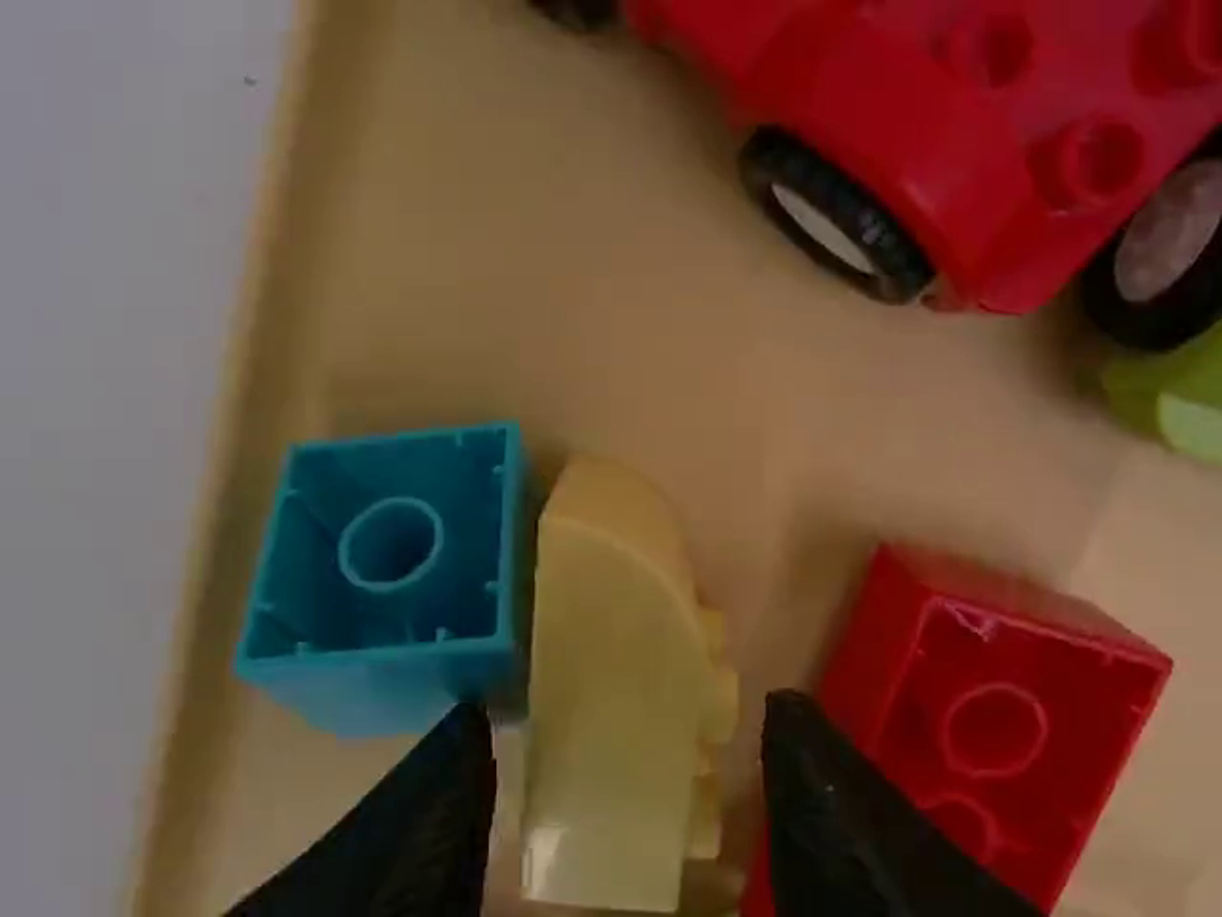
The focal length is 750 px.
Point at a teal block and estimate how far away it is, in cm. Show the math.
Location: (392, 545)
Opposite edges: (380, 436), (380, 732)
Size in pixels = 732 − 436 = 296 px
True size ≈ 4.0 cm
Distance = focal length × true size / size in pixels = 750 × 4.0 / 296 = 10.1 cm
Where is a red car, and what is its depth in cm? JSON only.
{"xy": [936, 134], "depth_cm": 7.2}
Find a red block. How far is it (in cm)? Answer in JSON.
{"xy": [993, 709], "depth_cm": 9.7}
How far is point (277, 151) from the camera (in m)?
0.099
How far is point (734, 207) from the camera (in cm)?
10.3
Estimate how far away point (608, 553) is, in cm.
8.2
